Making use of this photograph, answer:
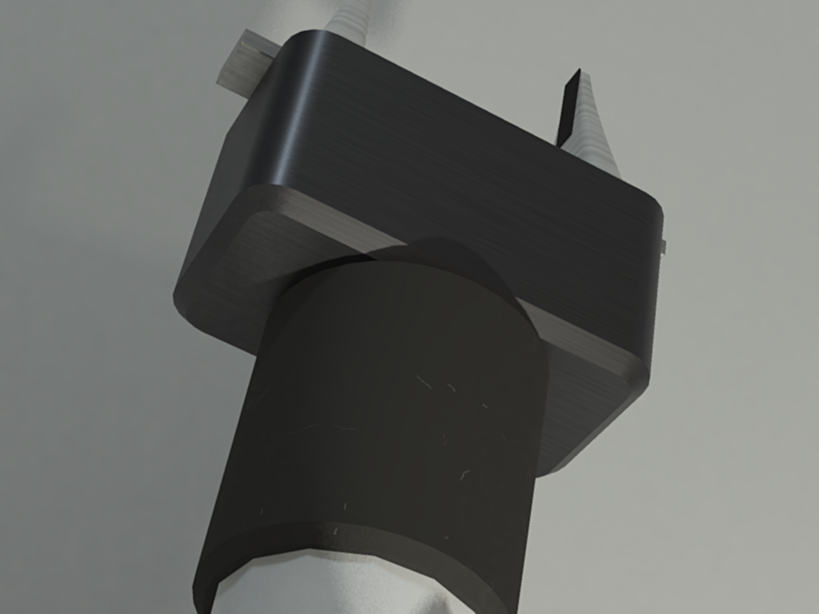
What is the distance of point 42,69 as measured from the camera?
0.69 metres

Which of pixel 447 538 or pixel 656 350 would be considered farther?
pixel 656 350

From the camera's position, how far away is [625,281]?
421 millimetres

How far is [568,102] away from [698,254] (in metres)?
0.15

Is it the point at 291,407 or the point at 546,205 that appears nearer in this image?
the point at 291,407

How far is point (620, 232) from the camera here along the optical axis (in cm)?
43.0

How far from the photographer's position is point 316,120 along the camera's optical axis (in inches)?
15.84

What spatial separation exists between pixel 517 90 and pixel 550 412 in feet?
0.92

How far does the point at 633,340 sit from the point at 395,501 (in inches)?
3.52

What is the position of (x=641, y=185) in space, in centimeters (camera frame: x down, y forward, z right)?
(-4.3, 64.7, 8.3)

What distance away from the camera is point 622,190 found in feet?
1.44

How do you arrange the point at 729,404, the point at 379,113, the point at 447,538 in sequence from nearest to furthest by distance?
the point at 447,538, the point at 379,113, the point at 729,404

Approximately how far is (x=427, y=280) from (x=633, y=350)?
0.06 m

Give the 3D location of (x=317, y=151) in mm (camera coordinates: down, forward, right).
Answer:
(-34, 397, -20)

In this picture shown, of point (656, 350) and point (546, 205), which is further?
point (656, 350)

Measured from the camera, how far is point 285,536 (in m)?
0.34

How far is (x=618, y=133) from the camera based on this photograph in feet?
2.18

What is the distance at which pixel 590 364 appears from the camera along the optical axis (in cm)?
40.7

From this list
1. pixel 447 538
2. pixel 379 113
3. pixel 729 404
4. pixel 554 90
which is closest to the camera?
pixel 447 538

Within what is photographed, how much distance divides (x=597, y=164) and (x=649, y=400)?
14.4 cm

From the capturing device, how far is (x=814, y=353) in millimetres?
596

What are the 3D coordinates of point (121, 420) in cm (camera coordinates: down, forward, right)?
(3.7, 58.3, -9.2)

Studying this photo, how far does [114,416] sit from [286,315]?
8.11 inches
